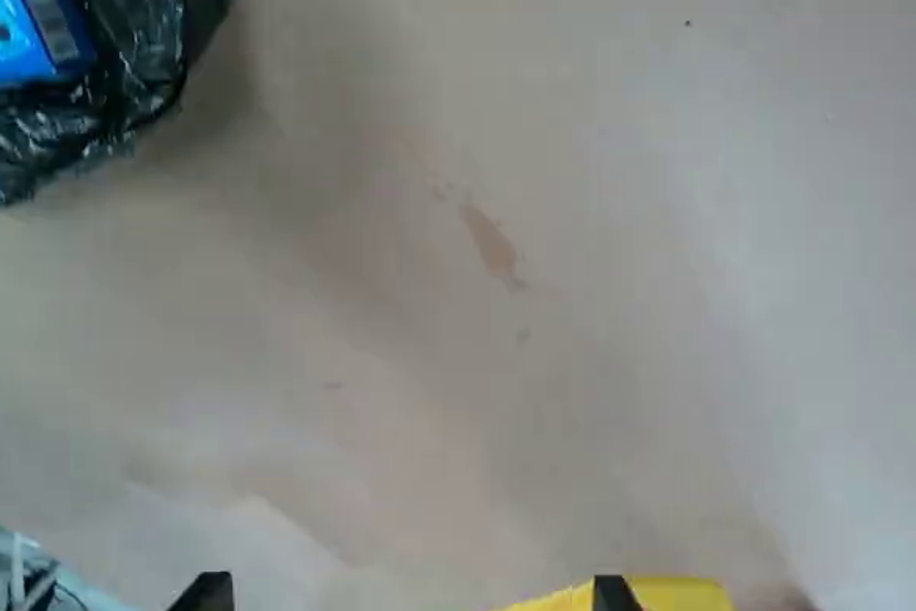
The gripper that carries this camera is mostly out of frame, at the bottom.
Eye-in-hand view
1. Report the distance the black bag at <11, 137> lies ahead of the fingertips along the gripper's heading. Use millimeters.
~261 mm
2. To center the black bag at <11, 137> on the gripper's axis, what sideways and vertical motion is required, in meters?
0.28 m left, 0.18 m up
